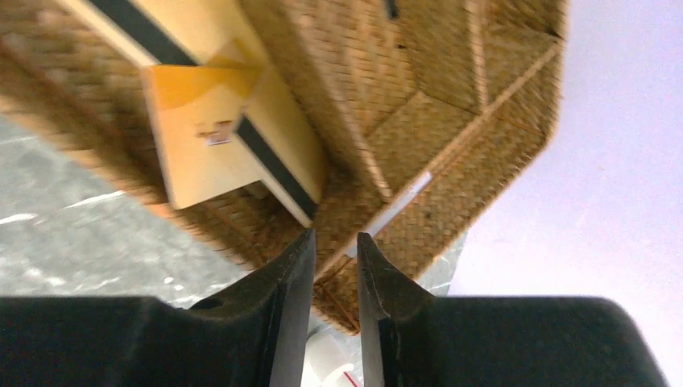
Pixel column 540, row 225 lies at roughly 37.1 cm from the camera.
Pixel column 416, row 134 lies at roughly 23.6 cm from the camera.
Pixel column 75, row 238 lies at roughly 17.3 cm from the camera.
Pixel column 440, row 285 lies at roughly 49.0 cm from the camera.
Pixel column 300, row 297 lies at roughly 10.8 cm from the camera.
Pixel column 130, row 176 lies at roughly 12.2 cm from the camera.
